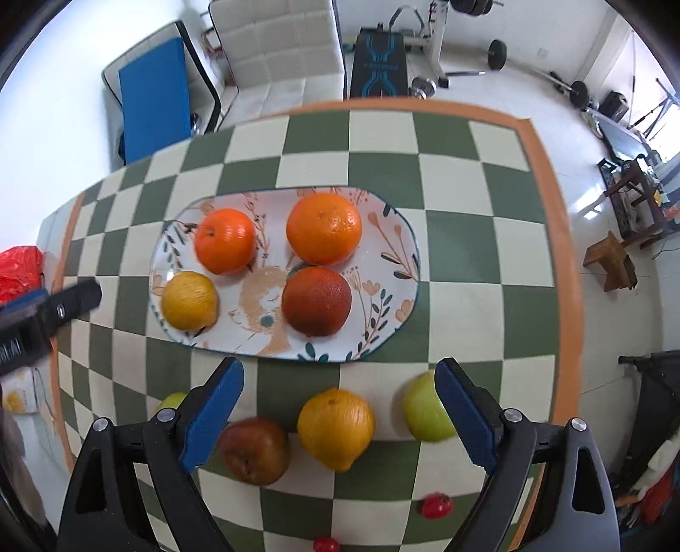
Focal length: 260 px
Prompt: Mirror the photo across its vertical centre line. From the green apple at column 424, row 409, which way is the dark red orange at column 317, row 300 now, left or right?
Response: Right.

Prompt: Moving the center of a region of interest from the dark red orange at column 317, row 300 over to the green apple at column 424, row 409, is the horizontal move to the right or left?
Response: Right.

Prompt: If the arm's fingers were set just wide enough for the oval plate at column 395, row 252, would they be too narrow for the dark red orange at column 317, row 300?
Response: No.

